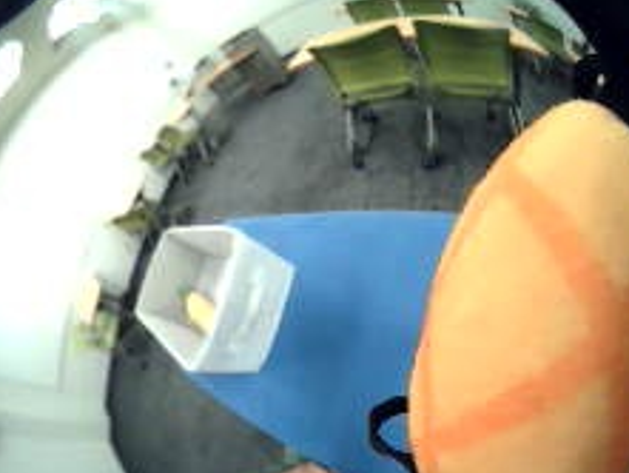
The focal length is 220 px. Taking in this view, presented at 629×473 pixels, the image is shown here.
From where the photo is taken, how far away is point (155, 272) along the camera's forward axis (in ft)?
1.543

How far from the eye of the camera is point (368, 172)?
1456 millimetres

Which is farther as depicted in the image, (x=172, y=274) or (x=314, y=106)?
(x=314, y=106)

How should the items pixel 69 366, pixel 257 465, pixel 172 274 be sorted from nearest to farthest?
pixel 172 274 → pixel 257 465 → pixel 69 366

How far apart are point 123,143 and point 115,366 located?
10.067 feet

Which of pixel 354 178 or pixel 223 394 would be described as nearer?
pixel 223 394

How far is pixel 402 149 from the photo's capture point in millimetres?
1426

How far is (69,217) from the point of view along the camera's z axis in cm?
154.0

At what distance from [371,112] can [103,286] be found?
339.1 centimetres

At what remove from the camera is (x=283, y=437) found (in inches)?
11.52

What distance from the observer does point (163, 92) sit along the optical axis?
2.656 m

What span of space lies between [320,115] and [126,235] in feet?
8.907

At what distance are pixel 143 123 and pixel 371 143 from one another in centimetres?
309.8

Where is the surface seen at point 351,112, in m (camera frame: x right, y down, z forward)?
(0.269, -0.796, 1.366)

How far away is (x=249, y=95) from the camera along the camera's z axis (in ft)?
10.242

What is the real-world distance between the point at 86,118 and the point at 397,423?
3.774m

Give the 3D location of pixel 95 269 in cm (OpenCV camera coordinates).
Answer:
(-260.7, 32.6, 178.6)

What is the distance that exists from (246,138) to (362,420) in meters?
2.738

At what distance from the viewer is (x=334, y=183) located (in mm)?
1534

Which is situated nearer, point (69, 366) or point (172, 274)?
point (172, 274)

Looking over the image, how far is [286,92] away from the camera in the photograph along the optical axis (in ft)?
8.454

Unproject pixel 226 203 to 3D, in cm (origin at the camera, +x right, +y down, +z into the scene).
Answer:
(-82.1, -33.1, 199.0)

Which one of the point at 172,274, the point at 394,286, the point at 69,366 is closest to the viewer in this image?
the point at 394,286
